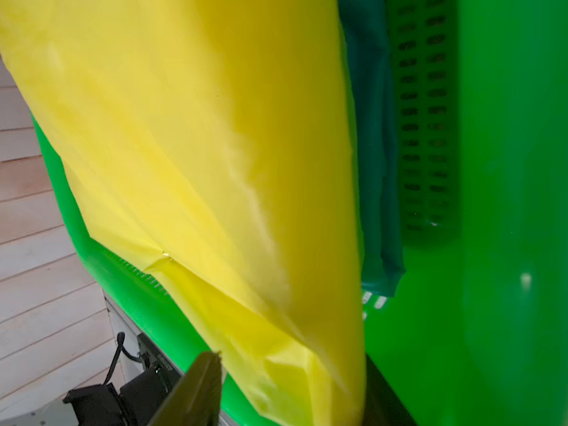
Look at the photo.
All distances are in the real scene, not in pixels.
**Work out how far the point at 159,367 is from the point at 25,386.**
About 0.393 metres.

**Which is closer to where the photo was taken from, the point at 25,386 or the point at 413,162?**
The point at 413,162.

**What's the z-distance of the point at 25,149 from the camera?**
About 0.587 metres.

